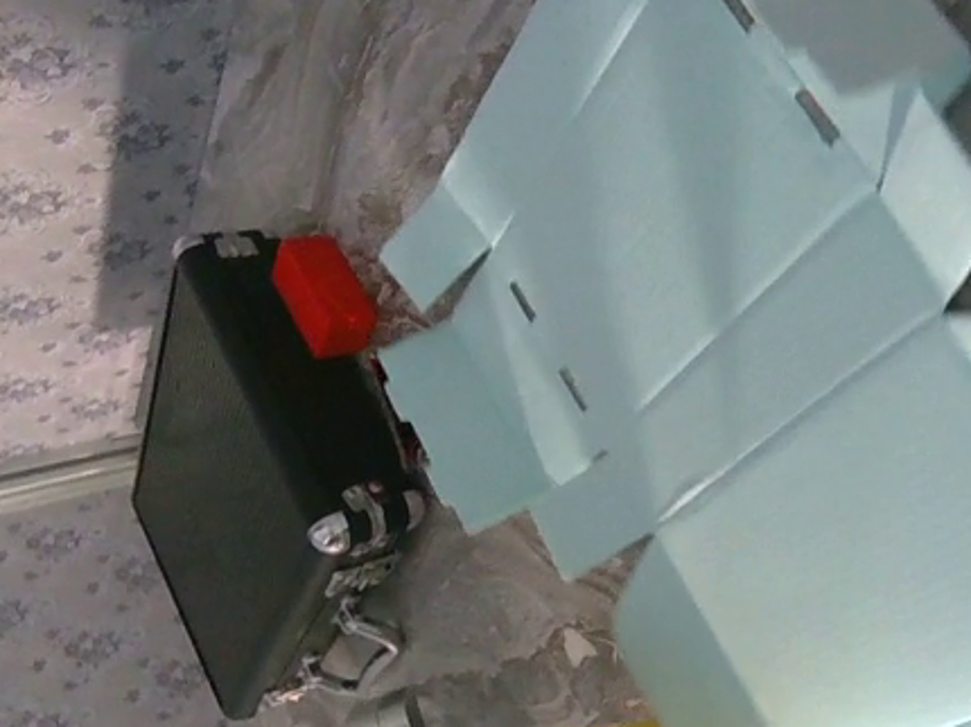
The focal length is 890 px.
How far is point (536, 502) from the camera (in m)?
0.398
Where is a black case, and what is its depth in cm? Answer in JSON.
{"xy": [260, 434], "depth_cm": 45.1}
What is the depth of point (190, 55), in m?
0.559
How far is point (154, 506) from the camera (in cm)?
64.2
